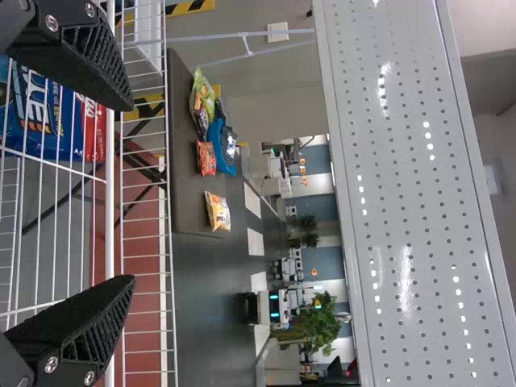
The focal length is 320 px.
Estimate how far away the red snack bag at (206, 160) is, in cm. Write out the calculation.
Real size ≈ 16.1 cm
Opposite edges: (205, 142), (207, 175)
Apparent size = √((207 − 205)² + (175 − 142)²) = 33 px
Depth = focal length × real size ÷ apparent size = 320 × 16.1 ÷ 33 = 156.1 cm
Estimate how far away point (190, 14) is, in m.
2.049
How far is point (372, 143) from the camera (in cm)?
44.0
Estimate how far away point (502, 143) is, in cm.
217.3
